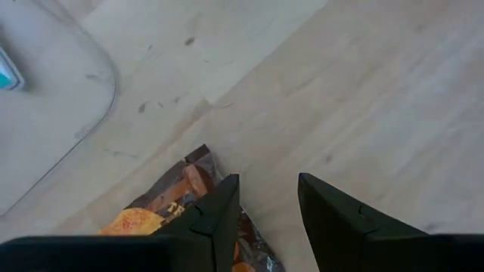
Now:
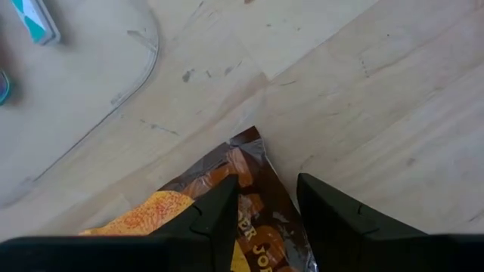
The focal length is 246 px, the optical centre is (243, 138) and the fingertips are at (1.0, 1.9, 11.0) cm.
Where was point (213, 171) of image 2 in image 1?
[173, 187]
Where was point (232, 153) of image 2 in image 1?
[188, 169]
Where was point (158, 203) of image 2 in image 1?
[124, 220]
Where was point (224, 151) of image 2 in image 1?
[180, 168]
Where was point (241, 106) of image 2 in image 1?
[190, 129]
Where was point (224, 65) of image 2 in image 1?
[173, 96]
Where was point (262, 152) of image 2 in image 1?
[213, 166]
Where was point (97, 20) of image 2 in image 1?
[59, 67]
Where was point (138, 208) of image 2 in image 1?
[108, 226]
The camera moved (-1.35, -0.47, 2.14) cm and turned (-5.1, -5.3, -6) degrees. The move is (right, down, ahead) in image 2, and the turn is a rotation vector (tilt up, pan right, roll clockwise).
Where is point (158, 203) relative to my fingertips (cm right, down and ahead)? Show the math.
Same point in image 1: (124, 220)
Lens distortion: small
Corrected for the turn = (124, 220) rotated by (5.1, 5.3, 6) degrees = (147, 183)
Parallax in y = 183 - 203 = -20 px
Pixels from centre = 183 - 138 = 45 px
Depth = (focal length * move down - pixels from centre * move ahead) / parallax = (246 * (-0.47) - 45 * 2.14) / (-20) = (-115.62 - 96.3) / (-20) = -211.92 / (-20) = 10.6 cm
Right of the camera = (x - centre x) * depth / focal length = (158 - 243) * 10.6 / 246 = -3.7 cm
Down from the camera = (y - centre y) * depth / focal length = (203 - 138) * 10.6 / 246 = 2.8 cm
Offset = (right, down, depth) - fingertips = (-3.7, 2.8, 10.6) - (1.0, 1.9, 11.0) = (-4.7, 0.9, -0.4) cm
Between the fingers? maybe
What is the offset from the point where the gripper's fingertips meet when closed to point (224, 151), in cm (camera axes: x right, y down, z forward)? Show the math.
Same point in image 1: (180, 168)
Lens distortion: small
Corrected for the turn = (180, 168) rotated by (5.1, 5.3, 6) degrees = (202, 140)
Parallax in x = 202 - 224 = -22 px
Pixels from centre = 202 - 243 = -41 px
Depth = (focal length * move right - pixels from centre * move ahead) / parallax = (246 * (-1.35) - (-41) * 2.14) / (-22) = (-332.1 - (-87.74)) / (-22) = -244.36 / (-22) = 11.1 cm
Right of the camera = (x - centre x) * depth / focal length = (224 - 243) * 11.1 / 246 = -0.9 cm
Down from the camera = (y - centre y) * depth / focal length = (151 - 138) * 11.1 / 246 = 0.6 cm
Offset = (right, down, depth) - fingertips = (-0.9, 0.6, 11.1) - (1.0, 1.9, 11.0) = (-1.9, -1.3, 0.1) cm
Between the fingers? maybe
